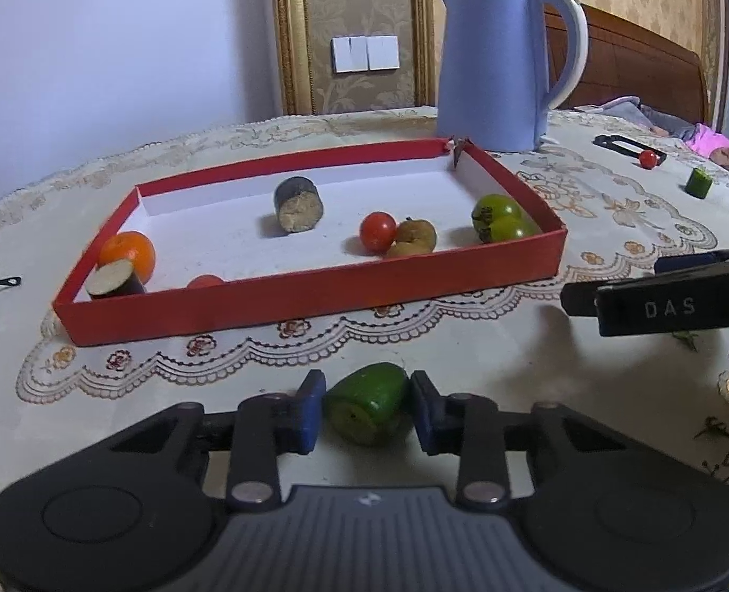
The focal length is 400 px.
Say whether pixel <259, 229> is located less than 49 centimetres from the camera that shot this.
Yes.
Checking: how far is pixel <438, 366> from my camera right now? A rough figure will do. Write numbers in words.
Eighteen centimetres.
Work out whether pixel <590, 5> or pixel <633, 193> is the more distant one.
Pixel <590, 5>.
